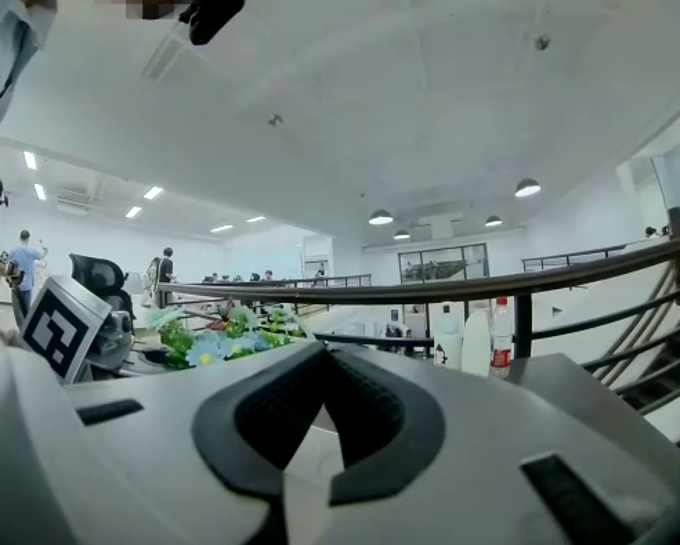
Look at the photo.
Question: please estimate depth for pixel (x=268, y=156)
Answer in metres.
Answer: 2.99

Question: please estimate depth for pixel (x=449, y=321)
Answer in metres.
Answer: 0.58

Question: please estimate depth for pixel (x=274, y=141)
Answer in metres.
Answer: 2.98

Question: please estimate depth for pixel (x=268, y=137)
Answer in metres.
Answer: 2.86

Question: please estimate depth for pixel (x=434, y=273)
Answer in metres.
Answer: 6.03

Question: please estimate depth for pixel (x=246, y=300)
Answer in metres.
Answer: 1.21

